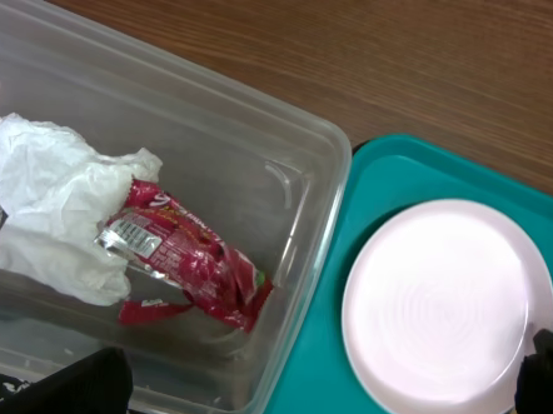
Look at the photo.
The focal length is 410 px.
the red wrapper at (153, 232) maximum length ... 0.12 m
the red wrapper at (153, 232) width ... 0.04 m
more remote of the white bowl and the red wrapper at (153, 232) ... The white bowl
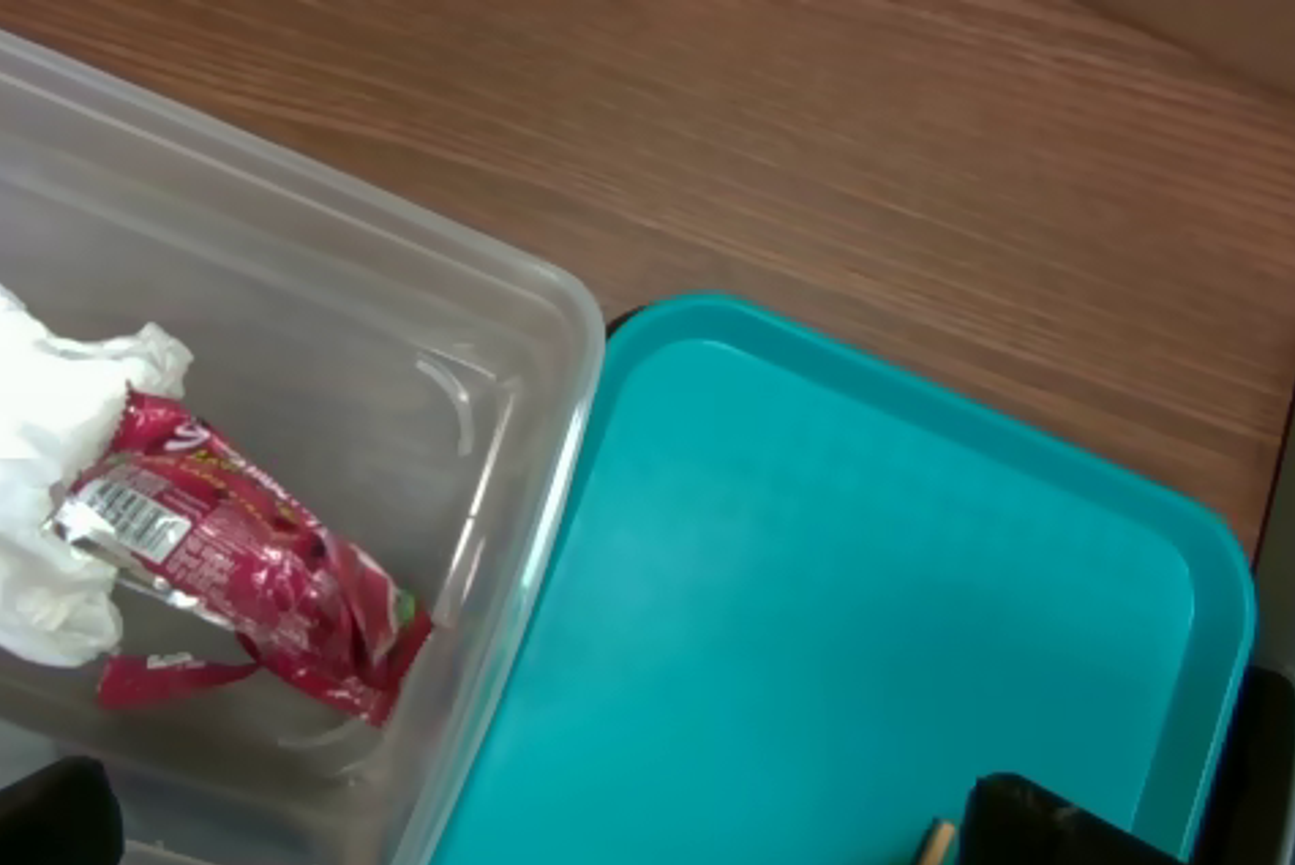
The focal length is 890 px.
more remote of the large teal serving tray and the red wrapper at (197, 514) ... The large teal serving tray
